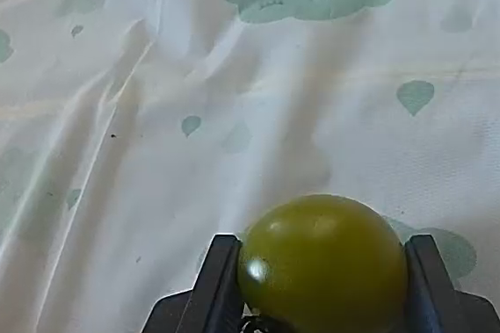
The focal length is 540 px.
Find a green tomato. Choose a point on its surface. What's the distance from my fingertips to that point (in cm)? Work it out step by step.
Where the fingertips would meet: at (324, 259), depth: about 12.9 cm
Green tomato: at (322, 276), depth: about 9.9 cm
Ahead = object depth - fingertip depth = 9.9 - 12.9 = -3.0 cm
Right of the fingertips: about -0.1 cm
Down from the fingertips: about -0.5 cm
Straight-line distance = sqrt(ahead^2 + right^2 + down^2) = sqrt((-3.0)^2 + (-0.1)^2 + (-0.5)^2) = 3.0 cm
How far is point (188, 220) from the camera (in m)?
0.156
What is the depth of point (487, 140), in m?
0.146
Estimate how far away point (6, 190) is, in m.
0.188
